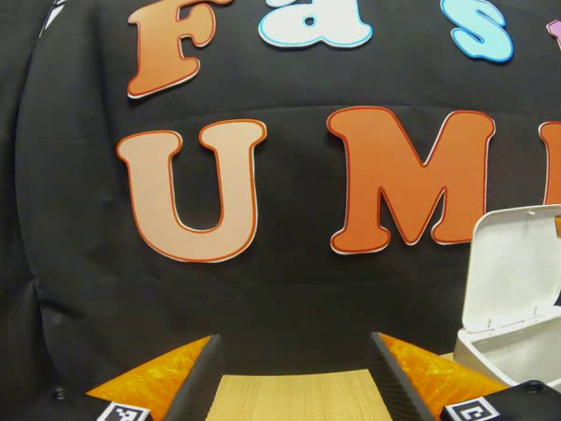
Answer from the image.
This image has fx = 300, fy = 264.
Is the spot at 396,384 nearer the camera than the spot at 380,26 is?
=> yes
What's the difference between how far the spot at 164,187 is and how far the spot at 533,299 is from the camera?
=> 27.7 cm
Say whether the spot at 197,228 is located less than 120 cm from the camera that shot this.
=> yes
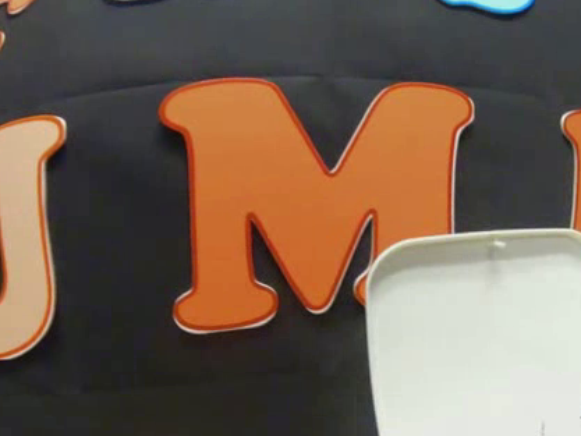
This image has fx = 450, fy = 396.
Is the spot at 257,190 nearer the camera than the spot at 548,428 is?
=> no
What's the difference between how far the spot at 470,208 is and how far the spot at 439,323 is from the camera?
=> 24.9 cm
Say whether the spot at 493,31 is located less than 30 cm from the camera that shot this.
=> no
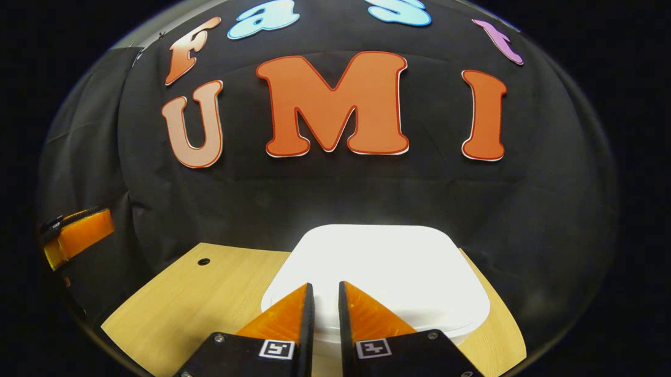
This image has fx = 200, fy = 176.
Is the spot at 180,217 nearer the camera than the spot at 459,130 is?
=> no
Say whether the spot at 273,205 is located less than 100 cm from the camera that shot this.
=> yes
